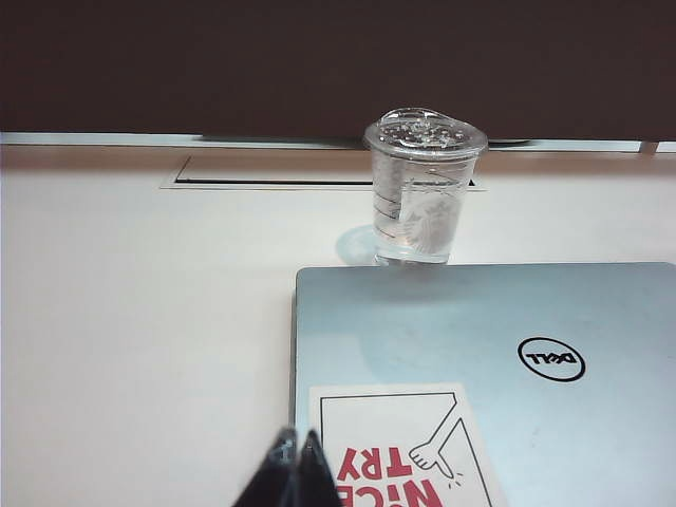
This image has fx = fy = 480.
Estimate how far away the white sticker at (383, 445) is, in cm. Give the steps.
Actual size ≈ 8.2 cm
Edge pixels: (324, 445), (483, 445)
Apparent size = 483 - 324 = 159 px
Distance from the camera = focal length · actual size / apparent size = 480 · 8.2 / 159 = 24.8 cm
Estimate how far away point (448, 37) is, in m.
0.63
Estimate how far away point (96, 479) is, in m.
0.24
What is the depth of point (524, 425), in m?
0.26
